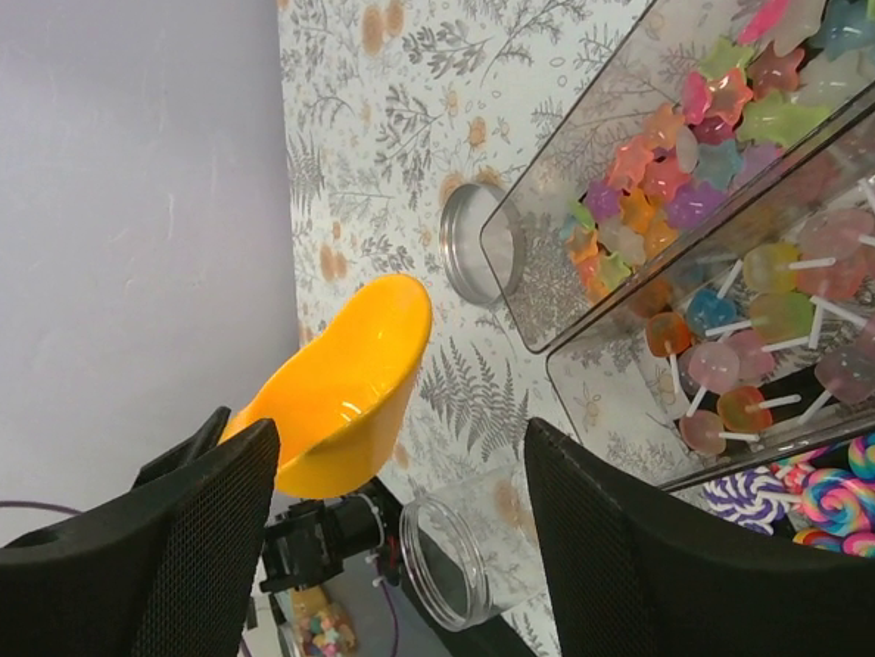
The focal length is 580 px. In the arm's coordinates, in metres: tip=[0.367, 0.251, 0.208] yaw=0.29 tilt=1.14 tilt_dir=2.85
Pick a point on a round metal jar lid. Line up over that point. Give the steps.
Round metal jar lid: at (472, 204)
Where the gripper would land: (798, 323)
Gap right in the image ≈ -0.237 m
Gap up in the image ≈ 0.026 m
Image right, in the arm's axes = (cos(yaw), sin(yaw)) = (cos(0.29), sin(0.29)) = (0.958, 0.286)
Image up, in the arm's axes = (-sin(yaw), cos(yaw)) = (-0.286, 0.958)
Move = gap right × image right + gap up × image up = -0.237 × (0.958, 0.286) + 0.026 × (-0.286, 0.958) = (-0.234, -0.043) m
Target = tip + move = (0.367, 0.251) + (-0.234, -0.043) = (0.133, 0.208) m
Distance to move = √((-0.234)² + (-0.043)²) = 0.238 m
Lined up already (within 0.02 m)? 0.238 ≥ 0.02, so no
